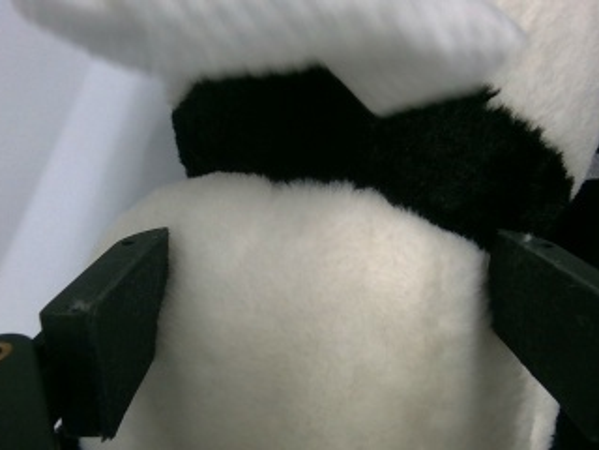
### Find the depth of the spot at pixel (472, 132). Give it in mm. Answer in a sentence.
Relative to the camera, the spot at pixel (472, 132) sits at a depth of 96 mm.

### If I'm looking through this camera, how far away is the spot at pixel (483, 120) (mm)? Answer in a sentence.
In camera coordinates, the spot at pixel (483, 120) has a depth of 88 mm.

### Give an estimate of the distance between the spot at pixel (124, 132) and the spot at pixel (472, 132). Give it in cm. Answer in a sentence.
The spot at pixel (472, 132) lies at a distance from the spot at pixel (124, 132) of about 18.6 cm.

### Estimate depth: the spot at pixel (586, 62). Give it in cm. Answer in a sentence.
From the lens, the spot at pixel (586, 62) is about 8.9 cm away.

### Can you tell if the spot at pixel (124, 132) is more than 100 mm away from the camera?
Yes

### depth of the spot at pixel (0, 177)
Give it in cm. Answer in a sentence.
From the viewpoint of this photo, the spot at pixel (0, 177) is 20.7 cm away.

